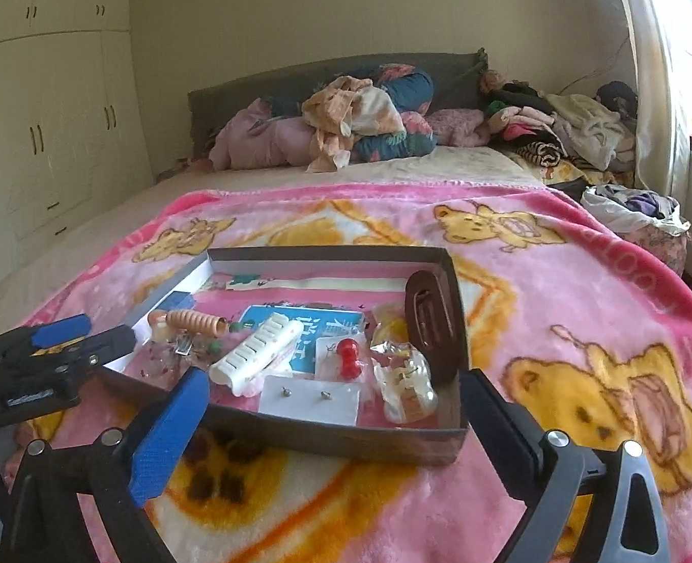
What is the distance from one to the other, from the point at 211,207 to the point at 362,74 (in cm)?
105.9

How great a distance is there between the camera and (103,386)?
0.721ft

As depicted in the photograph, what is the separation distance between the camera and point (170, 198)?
43.60 inches

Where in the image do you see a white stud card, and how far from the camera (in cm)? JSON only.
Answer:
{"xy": [309, 399], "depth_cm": 18.5}

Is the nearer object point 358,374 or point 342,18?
point 358,374

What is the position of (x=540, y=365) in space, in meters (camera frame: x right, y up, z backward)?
(0.152, -0.065, -0.203)

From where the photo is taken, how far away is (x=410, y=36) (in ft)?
5.400

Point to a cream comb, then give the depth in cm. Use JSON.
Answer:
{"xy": [256, 353], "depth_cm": 20.2}

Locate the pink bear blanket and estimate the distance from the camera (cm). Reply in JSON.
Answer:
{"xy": [566, 307], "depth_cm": 26.1}

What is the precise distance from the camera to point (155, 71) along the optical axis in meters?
1.954

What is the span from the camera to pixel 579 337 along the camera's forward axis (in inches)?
8.80

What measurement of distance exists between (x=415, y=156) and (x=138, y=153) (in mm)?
2586

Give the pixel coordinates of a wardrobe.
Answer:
(31, 129)

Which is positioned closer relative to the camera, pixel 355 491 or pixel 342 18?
pixel 355 491

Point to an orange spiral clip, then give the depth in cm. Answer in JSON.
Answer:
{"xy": [194, 322], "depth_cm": 24.1}

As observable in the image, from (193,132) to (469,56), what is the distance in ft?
6.825

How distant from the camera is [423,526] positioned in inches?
4.95

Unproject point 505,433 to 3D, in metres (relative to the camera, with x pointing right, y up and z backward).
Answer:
(0.047, -0.044, -0.075)

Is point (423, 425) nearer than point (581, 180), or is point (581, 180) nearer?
point (423, 425)

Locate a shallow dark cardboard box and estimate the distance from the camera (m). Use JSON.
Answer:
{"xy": [338, 440], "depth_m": 0.152}

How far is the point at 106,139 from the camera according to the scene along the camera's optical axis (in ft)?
6.136

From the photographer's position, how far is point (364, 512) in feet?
0.454

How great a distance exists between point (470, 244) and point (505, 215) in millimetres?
158
